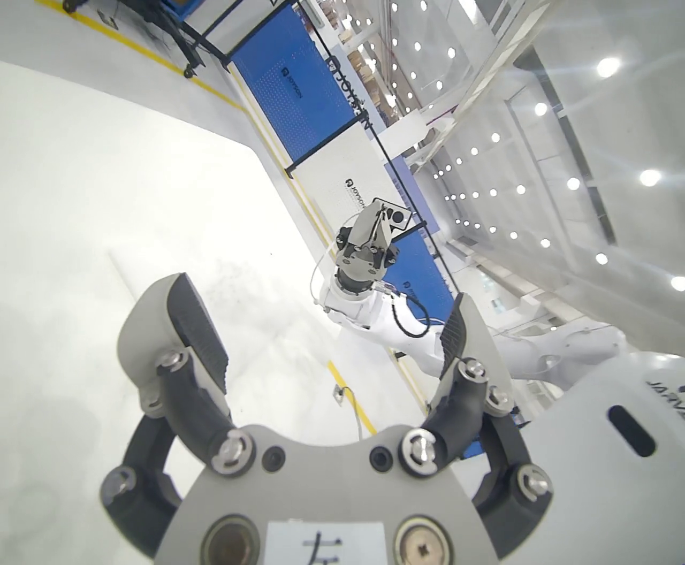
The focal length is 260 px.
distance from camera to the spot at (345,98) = 2.58m
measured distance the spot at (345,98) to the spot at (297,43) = 0.74m
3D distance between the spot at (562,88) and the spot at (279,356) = 5.19m
